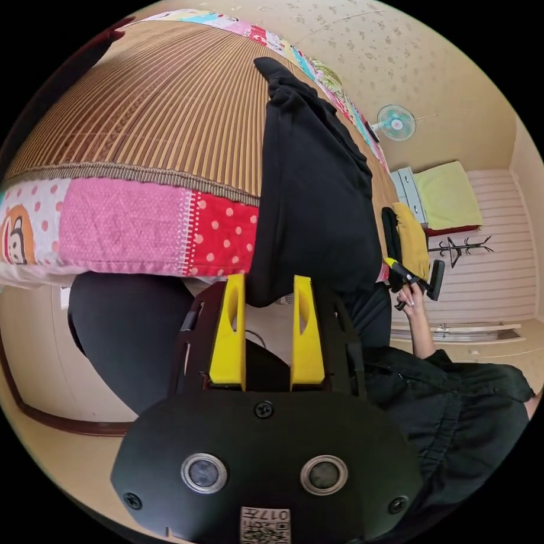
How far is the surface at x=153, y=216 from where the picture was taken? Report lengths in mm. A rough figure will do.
118
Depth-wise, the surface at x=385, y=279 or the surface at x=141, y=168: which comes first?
surface at x=141, y=168
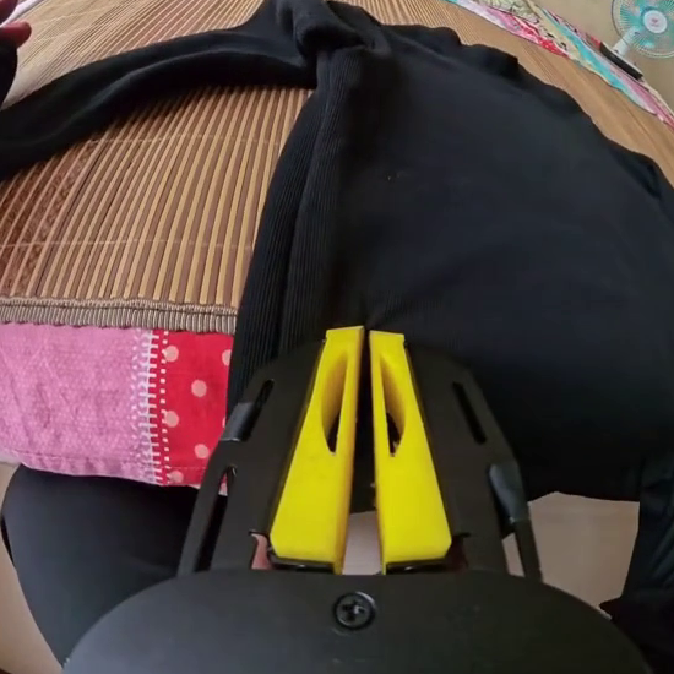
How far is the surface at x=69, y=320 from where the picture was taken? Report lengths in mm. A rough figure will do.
164
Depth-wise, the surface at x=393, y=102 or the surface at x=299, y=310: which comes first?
surface at x=299, y=310
